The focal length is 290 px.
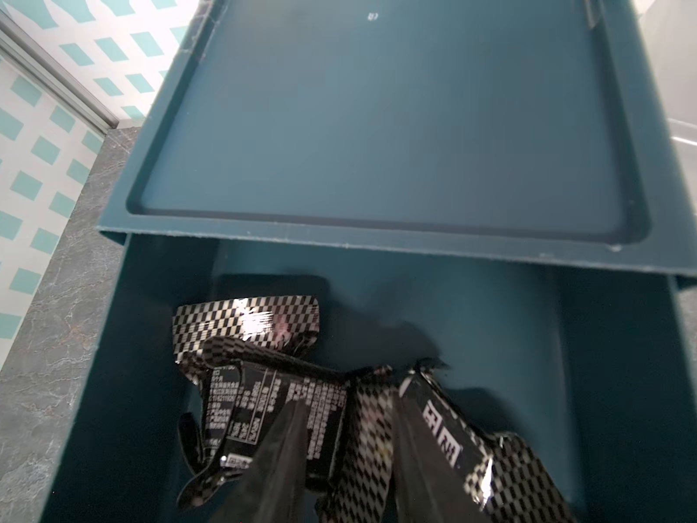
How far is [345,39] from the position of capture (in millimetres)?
122

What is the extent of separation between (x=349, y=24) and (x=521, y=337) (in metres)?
0.150

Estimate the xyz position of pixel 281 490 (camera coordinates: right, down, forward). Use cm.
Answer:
(-1.6, 5.2, 7.1)

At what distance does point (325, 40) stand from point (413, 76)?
0.044 meters

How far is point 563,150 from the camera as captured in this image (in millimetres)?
89

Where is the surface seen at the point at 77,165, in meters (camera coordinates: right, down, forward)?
(-0.448, -0.149, 0.471)

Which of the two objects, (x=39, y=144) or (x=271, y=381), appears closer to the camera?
(x=271, y=381)

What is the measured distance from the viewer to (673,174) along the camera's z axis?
8.0cm

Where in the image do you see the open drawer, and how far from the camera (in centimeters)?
(147, 339), 12.2 centimeters

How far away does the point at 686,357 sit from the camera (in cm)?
7.8

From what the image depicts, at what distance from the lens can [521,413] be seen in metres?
0.126

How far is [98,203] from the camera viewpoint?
1.390 ft

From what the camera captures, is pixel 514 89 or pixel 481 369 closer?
pixel 514 89

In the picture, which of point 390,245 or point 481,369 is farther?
point 481,369

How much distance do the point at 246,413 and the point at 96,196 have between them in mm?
477

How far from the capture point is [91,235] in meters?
0.404

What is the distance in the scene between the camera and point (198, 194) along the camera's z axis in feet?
0.348

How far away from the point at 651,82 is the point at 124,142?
0.599 m
